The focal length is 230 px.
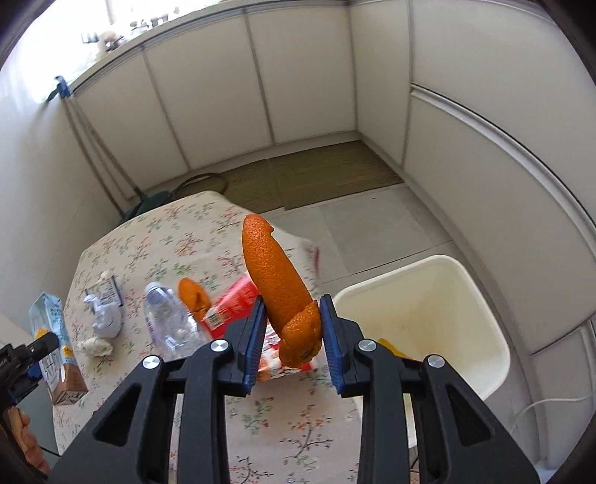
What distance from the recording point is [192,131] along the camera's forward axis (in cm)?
80.7

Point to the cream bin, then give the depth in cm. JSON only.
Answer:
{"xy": [480, 309], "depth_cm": 23.8}

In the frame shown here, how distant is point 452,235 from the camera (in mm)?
608

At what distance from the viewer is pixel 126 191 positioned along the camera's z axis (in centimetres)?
89.5

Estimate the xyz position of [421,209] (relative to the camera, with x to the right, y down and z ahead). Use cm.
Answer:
(45.2, -13.1, 71.5)

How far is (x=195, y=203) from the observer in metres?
0.46

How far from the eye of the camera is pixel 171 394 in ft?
0.20

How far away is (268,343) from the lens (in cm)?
23.0

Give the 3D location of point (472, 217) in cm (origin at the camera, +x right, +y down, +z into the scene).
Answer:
(46.0, -7.4, 45.6)

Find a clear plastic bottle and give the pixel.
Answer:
(167,319)

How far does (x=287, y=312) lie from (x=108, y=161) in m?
1.14

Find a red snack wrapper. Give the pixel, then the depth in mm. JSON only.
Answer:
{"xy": [233, 302], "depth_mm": 252}

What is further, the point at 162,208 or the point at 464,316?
the point at 162,208

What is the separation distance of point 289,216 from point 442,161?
0.53 meters

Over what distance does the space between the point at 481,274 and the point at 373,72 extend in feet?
2.54

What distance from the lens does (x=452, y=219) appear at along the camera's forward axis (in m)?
0.54

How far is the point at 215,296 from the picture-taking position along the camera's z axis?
0.32 m

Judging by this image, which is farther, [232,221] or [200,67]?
[200,67]

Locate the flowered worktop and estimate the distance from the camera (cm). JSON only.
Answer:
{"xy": [282, 420], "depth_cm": 20.3}

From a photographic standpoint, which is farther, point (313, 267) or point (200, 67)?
point (200, 67)

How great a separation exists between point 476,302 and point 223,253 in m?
0.41
